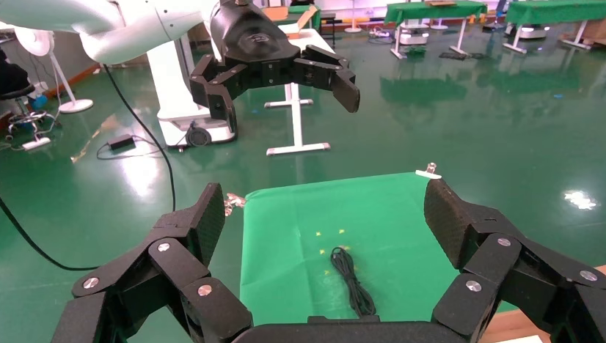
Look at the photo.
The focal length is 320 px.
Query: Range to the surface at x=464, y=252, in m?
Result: around 0.115 metres
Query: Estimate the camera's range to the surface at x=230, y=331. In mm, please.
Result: around 70 millimetres
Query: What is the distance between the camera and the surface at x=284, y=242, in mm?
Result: around 793 millimetres
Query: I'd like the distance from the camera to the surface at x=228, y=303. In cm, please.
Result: around 7.8 centimetres
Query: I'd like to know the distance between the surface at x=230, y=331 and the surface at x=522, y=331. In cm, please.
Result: around 69.1 centimetres
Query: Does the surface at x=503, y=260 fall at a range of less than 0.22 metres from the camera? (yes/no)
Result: yes
